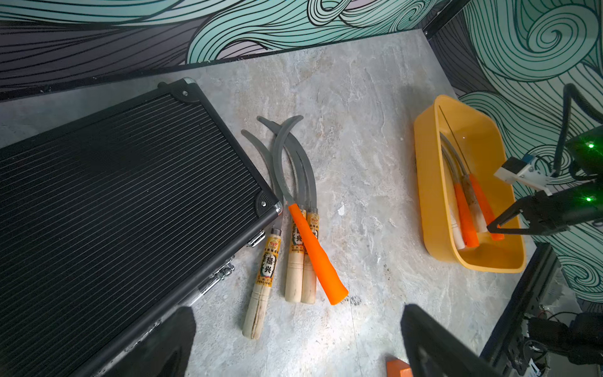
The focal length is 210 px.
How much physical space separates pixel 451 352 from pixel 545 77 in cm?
80.7

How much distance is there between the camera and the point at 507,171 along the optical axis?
43.3 cm

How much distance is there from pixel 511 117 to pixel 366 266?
632 millimetres

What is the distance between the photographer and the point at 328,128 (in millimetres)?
420

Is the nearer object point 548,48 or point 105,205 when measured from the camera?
point 105,205

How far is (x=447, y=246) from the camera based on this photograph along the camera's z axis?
392 mm

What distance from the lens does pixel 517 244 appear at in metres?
0.473

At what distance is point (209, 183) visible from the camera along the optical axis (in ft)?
0.827

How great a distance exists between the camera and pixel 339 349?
333mm

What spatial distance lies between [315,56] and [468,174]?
46.7 cm

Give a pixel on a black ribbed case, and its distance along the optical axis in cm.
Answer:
[114, 195], 21.5 cm

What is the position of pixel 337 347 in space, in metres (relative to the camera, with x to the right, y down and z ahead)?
(0.063, 0.229, 0.332)

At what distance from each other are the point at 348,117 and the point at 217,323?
412 mm

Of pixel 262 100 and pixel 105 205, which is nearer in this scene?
pixel 105 205

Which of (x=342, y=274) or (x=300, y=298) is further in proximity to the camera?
(x=342, y=274)

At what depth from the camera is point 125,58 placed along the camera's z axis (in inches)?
11.64

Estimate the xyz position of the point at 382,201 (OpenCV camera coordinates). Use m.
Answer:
(0.174, 0.018, 0.432)

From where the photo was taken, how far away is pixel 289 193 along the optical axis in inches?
13.32
